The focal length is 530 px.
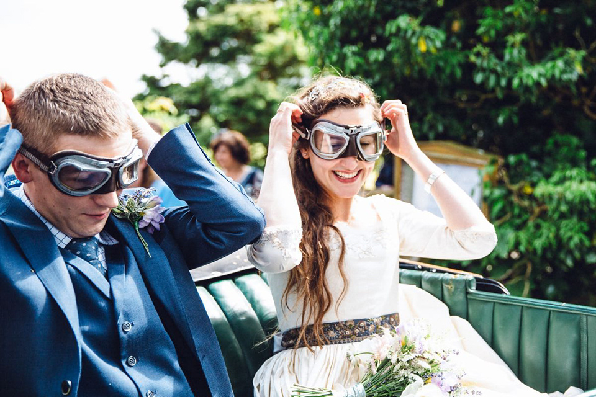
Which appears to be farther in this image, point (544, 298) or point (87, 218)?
point (544, 298)

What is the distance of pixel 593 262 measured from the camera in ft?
15.1

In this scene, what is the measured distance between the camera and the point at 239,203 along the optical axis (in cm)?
174

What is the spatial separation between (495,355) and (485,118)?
11.1ft

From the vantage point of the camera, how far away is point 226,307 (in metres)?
2.40

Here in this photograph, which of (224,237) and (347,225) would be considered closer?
(224,237)

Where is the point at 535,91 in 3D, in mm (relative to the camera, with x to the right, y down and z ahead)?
(2060, -929, 4633)

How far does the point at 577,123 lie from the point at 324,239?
3.68 m

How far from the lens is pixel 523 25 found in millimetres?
4773

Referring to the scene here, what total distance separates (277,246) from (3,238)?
0.87 metres

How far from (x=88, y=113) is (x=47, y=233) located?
36 centimetres

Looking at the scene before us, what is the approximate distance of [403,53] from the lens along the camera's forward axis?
16.3 feet

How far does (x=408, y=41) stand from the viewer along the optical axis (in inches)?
192

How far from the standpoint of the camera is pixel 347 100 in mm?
2217

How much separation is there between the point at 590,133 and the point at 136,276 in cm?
449

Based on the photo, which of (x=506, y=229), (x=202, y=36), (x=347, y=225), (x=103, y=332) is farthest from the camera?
(x=202, y=36)

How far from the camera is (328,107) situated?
222cm

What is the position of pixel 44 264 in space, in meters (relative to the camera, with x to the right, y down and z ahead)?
(-0.69, 0.18, 1.46)

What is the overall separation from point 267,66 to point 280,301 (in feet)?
41.5

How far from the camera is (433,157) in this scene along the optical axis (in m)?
5.23

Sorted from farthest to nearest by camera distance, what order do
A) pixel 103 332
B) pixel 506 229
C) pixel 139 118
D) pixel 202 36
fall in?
pixel 202 36 > pixel 506 229 > pixel 139 118 > pixel 103 332

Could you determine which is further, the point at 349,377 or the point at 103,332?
the point at 349,377

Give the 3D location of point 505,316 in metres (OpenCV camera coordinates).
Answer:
(0.93, 0.53, 2.40)
